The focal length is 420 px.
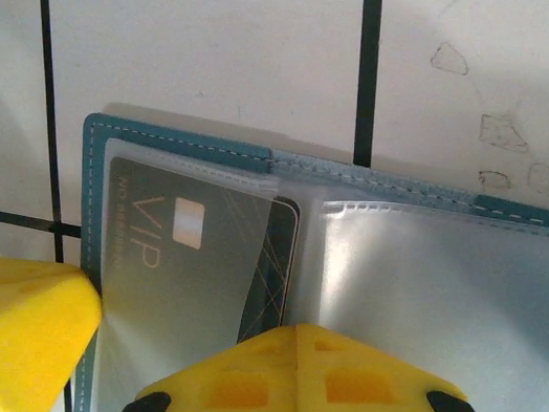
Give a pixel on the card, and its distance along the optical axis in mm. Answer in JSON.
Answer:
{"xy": [283, 255], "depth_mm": 91}

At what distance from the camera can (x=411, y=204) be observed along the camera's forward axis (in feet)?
0.28

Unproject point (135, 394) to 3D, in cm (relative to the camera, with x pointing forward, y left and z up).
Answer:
(12.2, 4.0, -5.5)

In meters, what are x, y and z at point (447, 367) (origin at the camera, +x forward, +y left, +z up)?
(0.085, -0.036, -0.033)

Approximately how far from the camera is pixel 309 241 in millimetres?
89

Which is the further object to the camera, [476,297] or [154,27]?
[154,27]

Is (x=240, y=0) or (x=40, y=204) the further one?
(x=40, y=204)

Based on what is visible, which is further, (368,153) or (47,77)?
(47,77)

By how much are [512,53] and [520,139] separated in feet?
0.05

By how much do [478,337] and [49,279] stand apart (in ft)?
0.34

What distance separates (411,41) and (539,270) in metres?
0.05

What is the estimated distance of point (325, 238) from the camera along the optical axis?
0.09m

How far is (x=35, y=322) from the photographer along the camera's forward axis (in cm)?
10.1

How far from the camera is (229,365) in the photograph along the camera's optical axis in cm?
7.3

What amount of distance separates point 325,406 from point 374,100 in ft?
0.20

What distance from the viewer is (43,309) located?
0.10m

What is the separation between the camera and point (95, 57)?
0.389ft

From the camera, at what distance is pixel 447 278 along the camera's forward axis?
3.23 inches
